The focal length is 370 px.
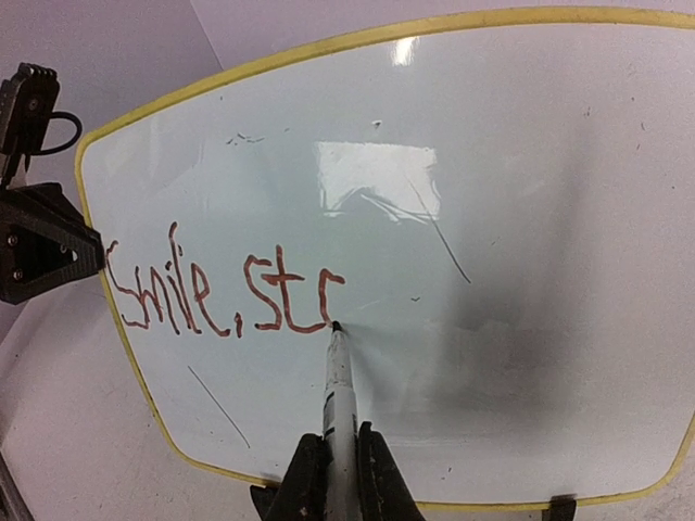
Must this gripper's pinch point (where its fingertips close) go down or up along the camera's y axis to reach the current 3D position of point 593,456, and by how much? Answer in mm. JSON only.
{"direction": "down", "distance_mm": 33}

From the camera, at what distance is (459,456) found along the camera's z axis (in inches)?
5.63

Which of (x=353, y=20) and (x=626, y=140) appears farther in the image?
(x=353, y=20)

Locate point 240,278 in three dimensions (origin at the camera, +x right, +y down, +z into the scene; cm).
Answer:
(-4.0, 0.6, 14.9)

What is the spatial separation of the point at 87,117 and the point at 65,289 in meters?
0.293

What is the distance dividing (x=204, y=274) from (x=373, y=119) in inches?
3.74

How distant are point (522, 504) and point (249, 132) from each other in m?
0.206

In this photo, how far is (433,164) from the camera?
0.111m

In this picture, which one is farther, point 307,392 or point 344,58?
point 307,392

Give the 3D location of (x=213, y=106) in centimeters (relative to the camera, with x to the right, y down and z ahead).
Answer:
(-4.8, -5.9, 12.8)

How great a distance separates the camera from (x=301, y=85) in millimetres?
115

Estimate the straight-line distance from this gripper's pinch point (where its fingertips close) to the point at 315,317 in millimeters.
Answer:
59

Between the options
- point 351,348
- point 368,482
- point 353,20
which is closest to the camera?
point 368,482

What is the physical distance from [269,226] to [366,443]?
85 mm

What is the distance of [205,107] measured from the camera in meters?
0.129

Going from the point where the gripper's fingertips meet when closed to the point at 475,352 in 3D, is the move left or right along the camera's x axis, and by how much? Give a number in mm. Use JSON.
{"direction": "right", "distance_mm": 47}

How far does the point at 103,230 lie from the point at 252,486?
164mm

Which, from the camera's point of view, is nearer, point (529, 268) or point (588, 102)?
point (588, 102)

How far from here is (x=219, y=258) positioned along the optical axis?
0.149 meters

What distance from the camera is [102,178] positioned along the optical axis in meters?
0.158

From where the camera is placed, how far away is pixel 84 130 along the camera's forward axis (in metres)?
0.500

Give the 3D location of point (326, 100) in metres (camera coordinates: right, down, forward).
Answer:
(-0.004, -0.053, 0.115)

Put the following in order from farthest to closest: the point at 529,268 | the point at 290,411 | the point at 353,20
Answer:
the point at 353,20 → the point at 290,411 → the point at 529,268

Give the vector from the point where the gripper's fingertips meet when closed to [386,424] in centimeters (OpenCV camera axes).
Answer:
(1.8, 1.8, 5.5)

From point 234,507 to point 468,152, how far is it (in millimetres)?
245

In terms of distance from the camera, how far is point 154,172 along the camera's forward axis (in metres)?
0.147

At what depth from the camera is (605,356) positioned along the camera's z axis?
4.32 inches
